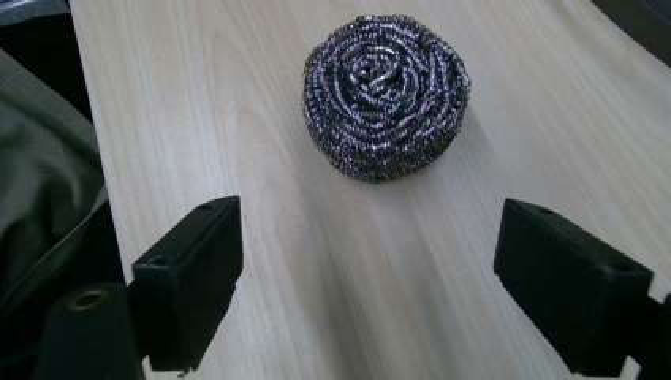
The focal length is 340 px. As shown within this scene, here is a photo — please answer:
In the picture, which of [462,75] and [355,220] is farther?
[355,220]

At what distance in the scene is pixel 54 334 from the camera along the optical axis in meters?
0.05

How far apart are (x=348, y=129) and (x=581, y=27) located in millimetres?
126

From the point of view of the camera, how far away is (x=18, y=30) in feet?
0.91

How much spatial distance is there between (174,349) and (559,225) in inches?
3.39

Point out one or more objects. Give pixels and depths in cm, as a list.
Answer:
- scrubber (385,95): 11.2 cm

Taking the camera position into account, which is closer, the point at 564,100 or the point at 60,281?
the point at 564,100

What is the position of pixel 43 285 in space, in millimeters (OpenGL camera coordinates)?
(-195, -64, -229)

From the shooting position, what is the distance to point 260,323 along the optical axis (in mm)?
135

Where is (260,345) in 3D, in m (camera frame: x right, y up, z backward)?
(-0.029, -0.060, -0.133)

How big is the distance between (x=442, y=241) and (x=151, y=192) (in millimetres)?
126

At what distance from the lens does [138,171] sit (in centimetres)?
15.3

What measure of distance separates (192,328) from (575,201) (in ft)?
0.48

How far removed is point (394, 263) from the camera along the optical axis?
0.14m

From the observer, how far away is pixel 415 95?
112mm

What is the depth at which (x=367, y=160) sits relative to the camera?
117 millimetres

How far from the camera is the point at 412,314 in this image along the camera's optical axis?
13.2 cm

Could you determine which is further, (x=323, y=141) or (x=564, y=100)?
(x=564, y=100)
